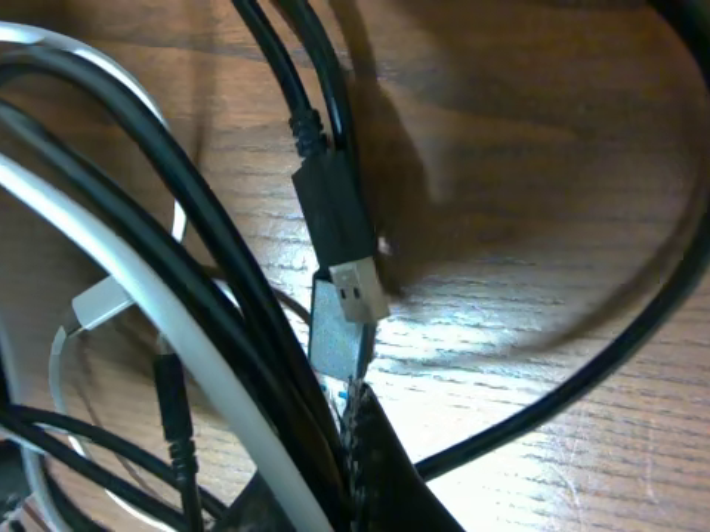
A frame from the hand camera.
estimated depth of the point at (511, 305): 4in
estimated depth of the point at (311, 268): 5in
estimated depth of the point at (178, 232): 5in
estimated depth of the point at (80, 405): 6in
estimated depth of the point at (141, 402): 6in
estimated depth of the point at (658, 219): 4in
